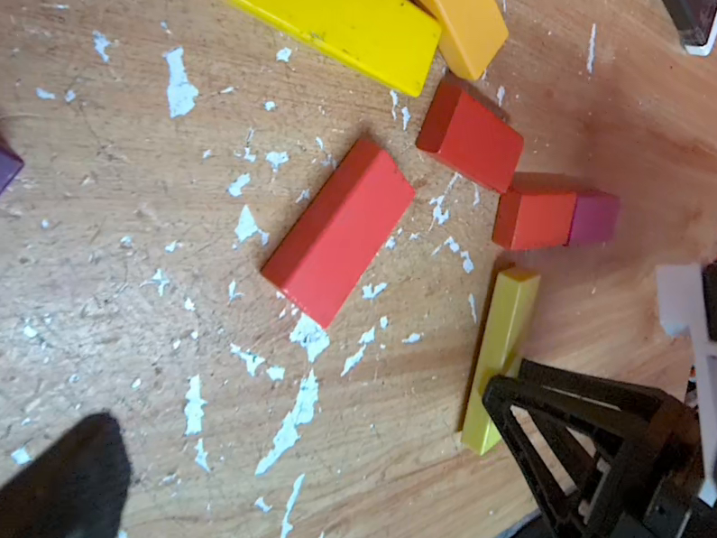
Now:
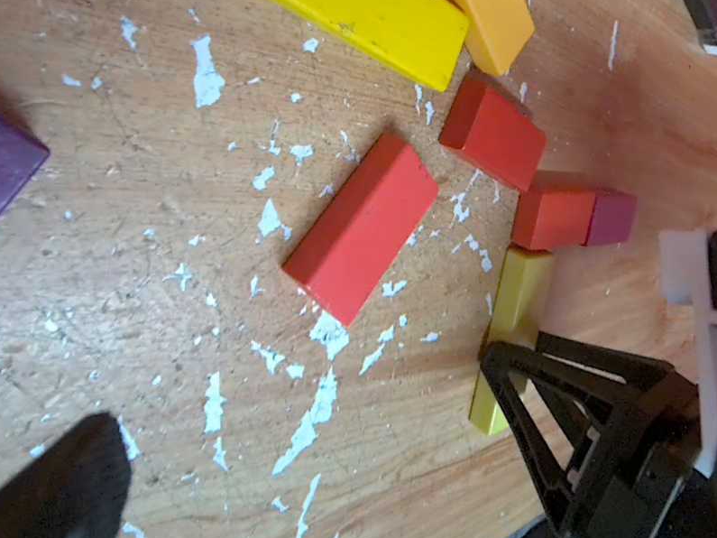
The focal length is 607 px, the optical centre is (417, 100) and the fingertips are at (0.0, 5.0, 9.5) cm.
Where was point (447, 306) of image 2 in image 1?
[429, 307]
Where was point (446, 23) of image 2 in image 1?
[419, 30]
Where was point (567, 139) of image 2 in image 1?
[547, 141]
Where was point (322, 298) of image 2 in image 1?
[301, 301]
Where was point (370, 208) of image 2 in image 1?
[346, 212]
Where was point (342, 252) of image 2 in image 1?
[319, 255]
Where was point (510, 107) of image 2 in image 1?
[488, 111]
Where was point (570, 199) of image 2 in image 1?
[551, 201]
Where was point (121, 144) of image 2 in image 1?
[96, 155]
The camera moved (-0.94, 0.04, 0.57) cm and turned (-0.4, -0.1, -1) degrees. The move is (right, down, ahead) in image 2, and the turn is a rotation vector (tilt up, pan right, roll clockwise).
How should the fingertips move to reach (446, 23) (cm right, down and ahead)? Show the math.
In image 1: (419, 30)
Lens distortion: small
Corrected for the turn = (419, 30) rotated by (0.4, 0.1, 1) degrees = (421, 26)
Disparity in x = 421 − 446 = -25 px
Pixels from centre = 421 − 417 = 4 px
Depth = (focal length × move right − pixels from centre × move ahead) / disparity = (607 × (-0.94) − 4 × 0.57) / (-25) = (-570.58 − 2.28) / (-25) = -572.86 / (-25) = 22.9 cm
Right of the camera ≈ 1.1 cm
Down from the camera ≈ -2.7 cm
Offset = (right, down, depth) − fingertips = (1.1, -2.7, 22.9) − (0.0, 5.0, 9.5) = (1.1, -7.7, 13.4) cm
Would closing now pinch that exact spot? no
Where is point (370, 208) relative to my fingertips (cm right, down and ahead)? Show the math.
In image 1: (346, 212)
Lens distortion: small
Corrected for the turn = (346, 212) rotated by (0.4, 0.1, 1) degrees = (345, 206)
Disparity in x = 345 − 370 = -25 px
Pixels from centre = 345 − 417 = -72 px
Depth = (focal length × move right − pixels from centre × move ahead) / disparity = (607 × (-0.94) − (-72) × 0.57) / (-25) = (-570.58 − (-41.04)) / (-25) = -529.54 / (-25) = 21.2 cm
Right of the camera ≈ -1.6 cm
Down from the camera ≈ 3.5 cm
Offset = (right, down, depth) − fingertips = (-1.6, 3.5, 21.2) − (0.0, 5.0, 9.5) = (-1.6, -1.5, 11.7) cm
Would closing now pinch that exact spot? no
